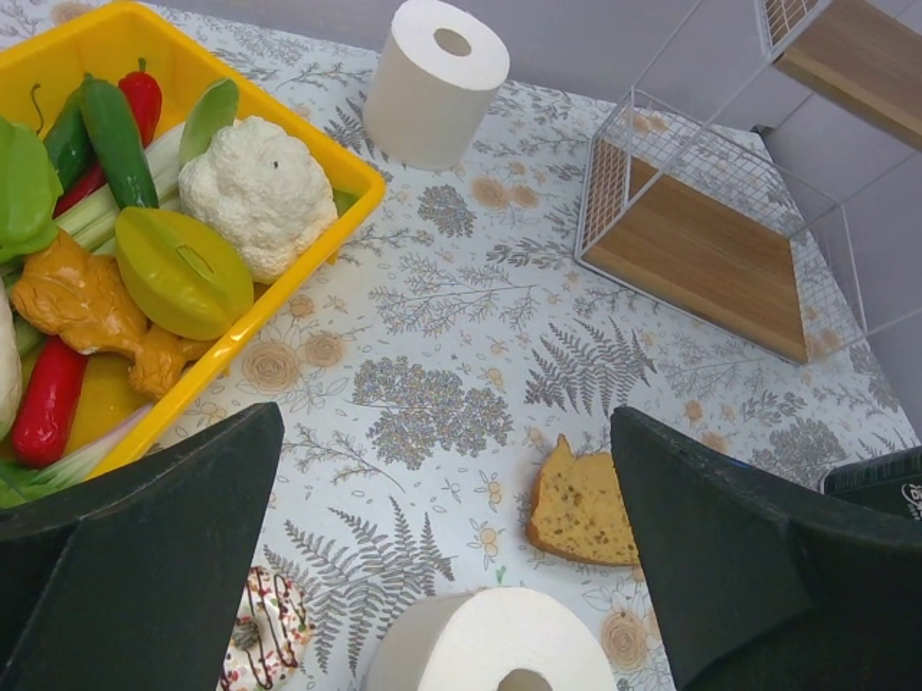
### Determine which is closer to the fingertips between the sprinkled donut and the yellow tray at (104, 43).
The sprinkled donut

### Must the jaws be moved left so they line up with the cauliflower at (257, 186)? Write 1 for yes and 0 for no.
1

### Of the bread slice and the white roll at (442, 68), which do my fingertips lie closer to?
The bread slice

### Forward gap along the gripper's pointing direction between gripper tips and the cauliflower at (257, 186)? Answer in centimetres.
23.1 centimeters

